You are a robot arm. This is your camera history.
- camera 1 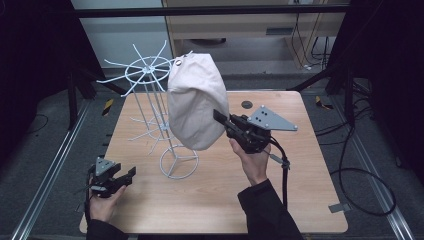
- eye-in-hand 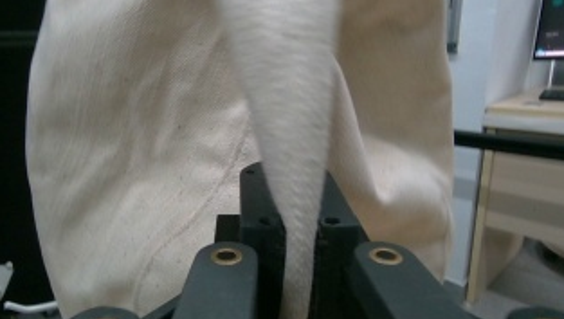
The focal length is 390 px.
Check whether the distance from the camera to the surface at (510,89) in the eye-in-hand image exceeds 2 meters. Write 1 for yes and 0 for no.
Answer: 0
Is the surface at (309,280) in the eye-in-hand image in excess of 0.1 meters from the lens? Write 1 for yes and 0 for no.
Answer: 0
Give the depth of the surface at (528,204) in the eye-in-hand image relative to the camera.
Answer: Roughly 1.30 meters.
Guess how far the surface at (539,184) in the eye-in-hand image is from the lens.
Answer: Roughly 1.27 meters.
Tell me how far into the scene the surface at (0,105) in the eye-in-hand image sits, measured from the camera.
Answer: Roughly 0.96 meters.
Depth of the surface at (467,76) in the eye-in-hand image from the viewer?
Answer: Roughly 1.32 meters.
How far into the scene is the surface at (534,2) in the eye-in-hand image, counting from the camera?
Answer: Roughly 1.44 meters.
